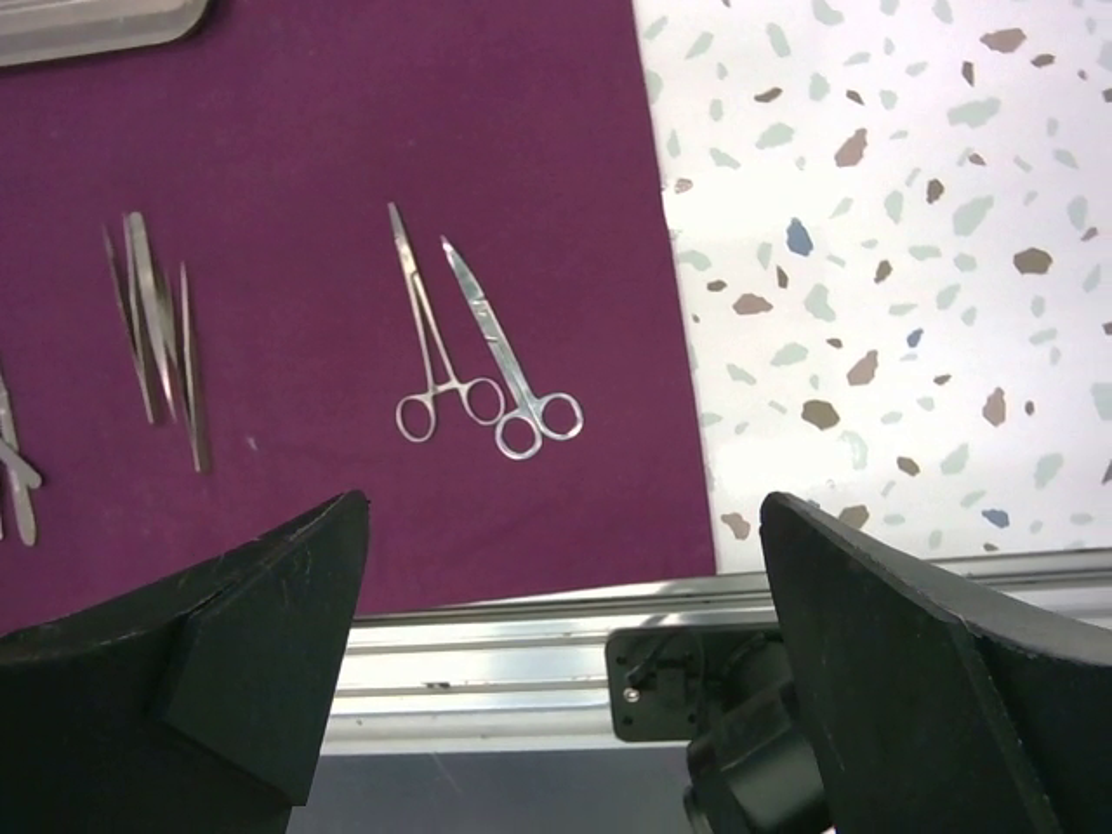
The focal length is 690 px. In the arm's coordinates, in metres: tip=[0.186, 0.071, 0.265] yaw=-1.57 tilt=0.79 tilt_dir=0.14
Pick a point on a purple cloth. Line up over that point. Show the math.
Purple cloth: at (261, 138)
Spot straight below the gripper: (630, 415)
Gap right in the picture: about -0.219 m
Gap up in the picture: about 0.165 m
Picture right, in the arm's axes = (cos(yaw), sin(yaw)) = (cos(-1.57), sin(-1.57)) = (0.001, -1.000)
Picture up, in the arm's axes = (-sin(yaw), cos(yaw)) = (1.000, 0.001)
Move = gap right * picture right + gap up * picture up = -0.219 * (0.001, -1.000) + 0.165 * (1.000, 0.001) = (0.165, 0.219) m
Goal = tip + move = (0.186, 0.071) + (0.165, 0.219) = (0.351, 0.290) m
Length of the move = sqrt(0.165^2 + 0.219^2) = 0.274 m
Already lined up (within 0.02 m)? 0.274 >= 0.02, so no
